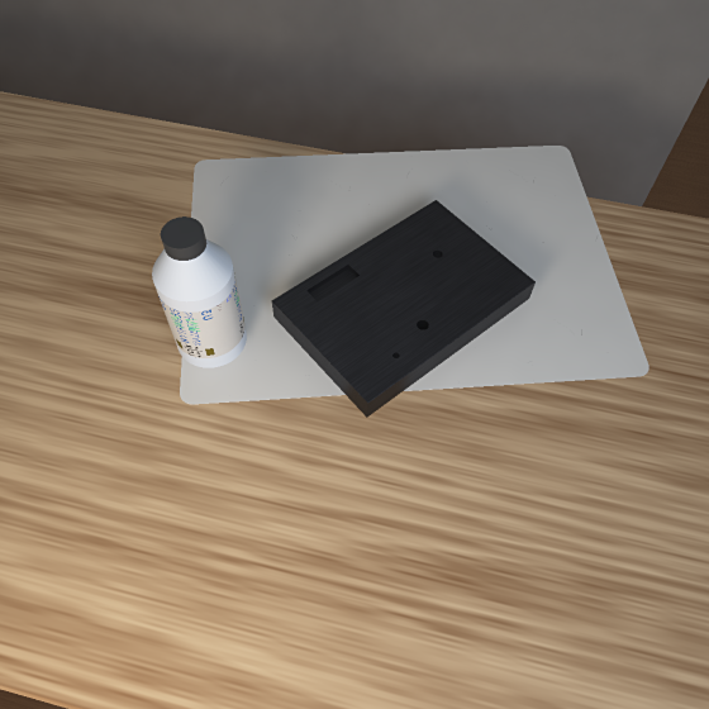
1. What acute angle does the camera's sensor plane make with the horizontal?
~33 deg.
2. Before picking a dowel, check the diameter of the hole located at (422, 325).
~1.0 centimetres.
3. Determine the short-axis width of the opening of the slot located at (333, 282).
~1.6 centimetres.
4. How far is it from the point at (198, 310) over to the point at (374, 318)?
~14.9 centimetres.
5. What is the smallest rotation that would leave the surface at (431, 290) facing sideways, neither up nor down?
~90 deg.
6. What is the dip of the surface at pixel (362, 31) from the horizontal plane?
~90 deg.
